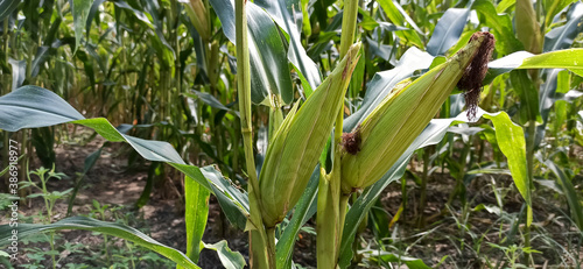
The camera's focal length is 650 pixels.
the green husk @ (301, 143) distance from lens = 745 mm
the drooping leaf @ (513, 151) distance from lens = 976 mm
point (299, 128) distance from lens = 744 mm
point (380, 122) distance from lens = 763 mm
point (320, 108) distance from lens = 734 mm
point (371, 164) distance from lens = 769 mm
